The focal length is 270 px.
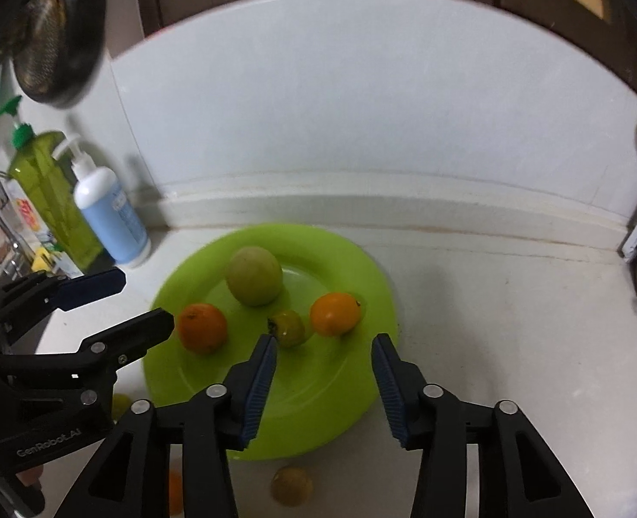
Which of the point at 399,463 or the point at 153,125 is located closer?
the point at 399,463

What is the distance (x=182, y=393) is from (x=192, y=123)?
25.9 cm

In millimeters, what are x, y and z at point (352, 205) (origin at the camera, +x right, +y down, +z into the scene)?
(36, -56, 278)

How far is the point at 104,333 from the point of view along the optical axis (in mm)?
84

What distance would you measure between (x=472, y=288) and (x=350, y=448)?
0.594 ft

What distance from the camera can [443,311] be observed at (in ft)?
0.704

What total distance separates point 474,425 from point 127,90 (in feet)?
1.261

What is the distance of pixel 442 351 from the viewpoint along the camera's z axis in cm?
18.9

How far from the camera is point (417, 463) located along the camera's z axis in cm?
13.3

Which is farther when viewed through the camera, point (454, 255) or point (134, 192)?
point (134, 192)

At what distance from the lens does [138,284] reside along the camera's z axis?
0.271 metres

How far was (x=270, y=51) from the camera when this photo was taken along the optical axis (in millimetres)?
177

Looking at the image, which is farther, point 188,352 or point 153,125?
point 153,125

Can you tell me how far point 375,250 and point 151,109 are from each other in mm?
297

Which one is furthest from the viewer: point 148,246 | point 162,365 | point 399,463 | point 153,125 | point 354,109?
point 148,246

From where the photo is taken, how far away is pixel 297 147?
0.825ft

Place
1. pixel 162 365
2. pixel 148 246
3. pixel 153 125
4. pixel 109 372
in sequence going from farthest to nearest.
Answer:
1. pixel 148 246
2. pixel 153 125
3. pixel 162 365
4. pixel 109 372

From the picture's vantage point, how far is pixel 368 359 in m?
0.177

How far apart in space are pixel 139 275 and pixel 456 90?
0.401 meters

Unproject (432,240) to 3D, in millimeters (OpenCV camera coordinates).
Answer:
(125, -21, 273)

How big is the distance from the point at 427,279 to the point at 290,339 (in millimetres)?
140

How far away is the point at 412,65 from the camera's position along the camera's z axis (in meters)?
0.172

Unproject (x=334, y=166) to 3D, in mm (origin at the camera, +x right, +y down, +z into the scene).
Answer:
(17, -95, 262)
